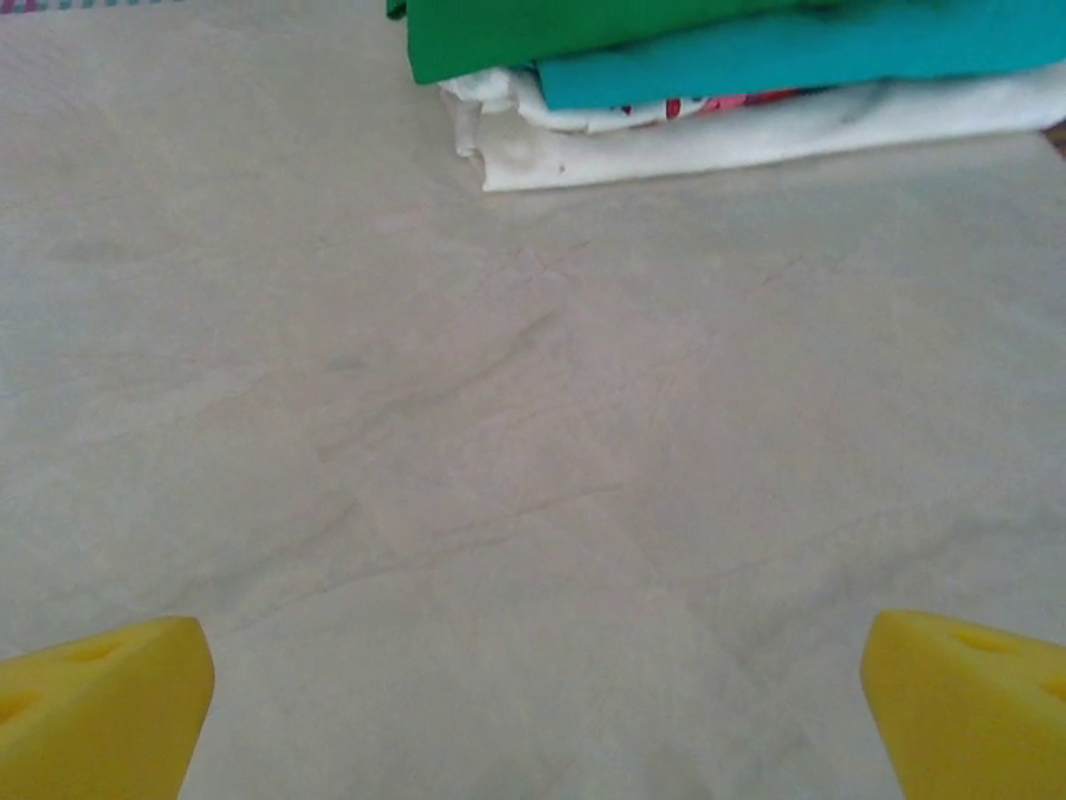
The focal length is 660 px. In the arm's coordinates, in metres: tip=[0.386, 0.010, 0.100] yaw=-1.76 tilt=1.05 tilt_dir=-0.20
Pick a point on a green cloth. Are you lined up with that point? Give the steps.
Green cloth: pixel (457, 37)
Where the gripper would land if lowered vertically: (526, 731)
Error right in the image ≈ -0.026 m
Error up in the image ≈ 0.225 m
Image right, in the arm's axes = (cos(yaw), sin(yaw)) = (cos(-1.76), sin(-1.76)) = (-0.188, -0.982)
Image up, in the arm's axes = (-sin(yaw), cos(yaw)) = (0.982, -0.188)
Move = error right · image right + error up · image up = -0.026 · (-0.188, -0.982) + 0.225 · (0.982, -0.188) = (0.226, -0.017) m
Goal = tip + move = (0.386, 0.010) + (0.226, -0.017) = (0.612, -0.007) m
Length of the move = √(0.226² + (-0.017)²) = 0.227 m
Lined up (within 0.02 m)? 0.227 ≥ 0.02, so no
